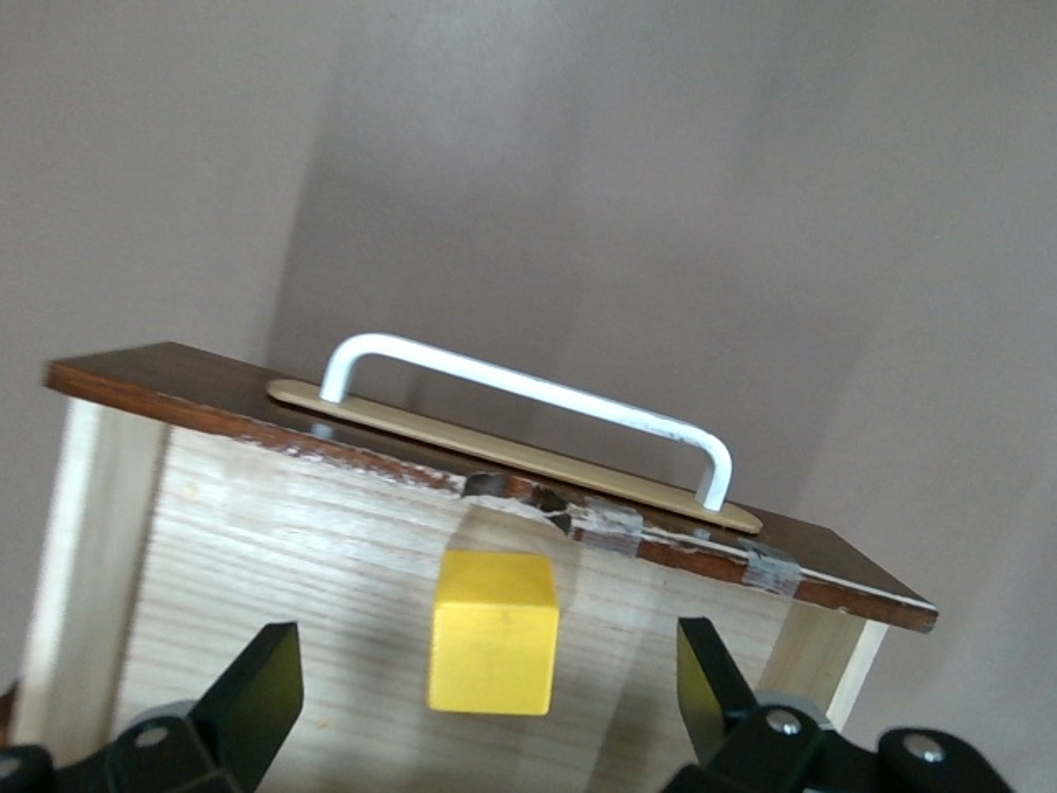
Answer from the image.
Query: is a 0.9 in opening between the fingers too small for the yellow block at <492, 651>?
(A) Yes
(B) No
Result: A
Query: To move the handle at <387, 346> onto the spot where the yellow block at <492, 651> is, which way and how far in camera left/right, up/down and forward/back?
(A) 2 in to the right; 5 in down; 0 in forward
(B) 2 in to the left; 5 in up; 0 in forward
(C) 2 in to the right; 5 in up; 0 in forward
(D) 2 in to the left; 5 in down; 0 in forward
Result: A
